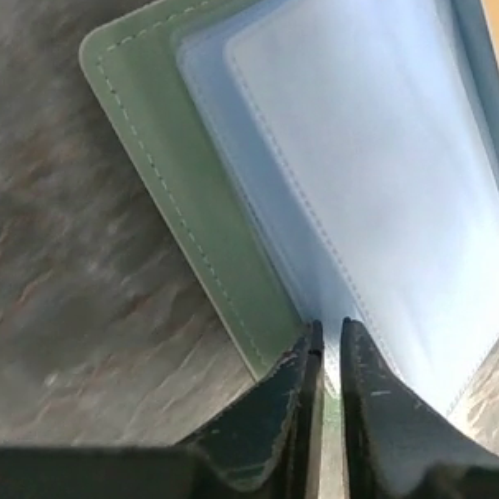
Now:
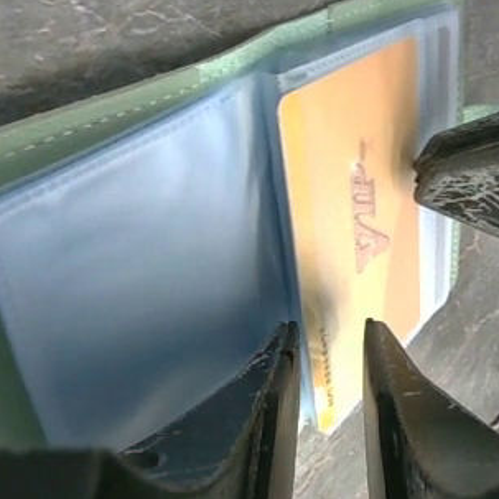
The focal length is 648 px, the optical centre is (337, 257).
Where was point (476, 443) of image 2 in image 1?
on the gripper
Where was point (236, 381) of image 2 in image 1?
on the gripper
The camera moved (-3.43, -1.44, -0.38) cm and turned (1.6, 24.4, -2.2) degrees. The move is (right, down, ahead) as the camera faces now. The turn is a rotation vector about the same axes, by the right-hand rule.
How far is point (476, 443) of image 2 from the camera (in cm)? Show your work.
Same point in image 1: it moves with the camera, so can't triangulate
Depth by eye ≈ 8.1 cm
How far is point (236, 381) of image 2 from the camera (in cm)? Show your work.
Same point in image 1: it moves with the camera, so can't triangulate
Depth by eye ≈ 10.7 cm
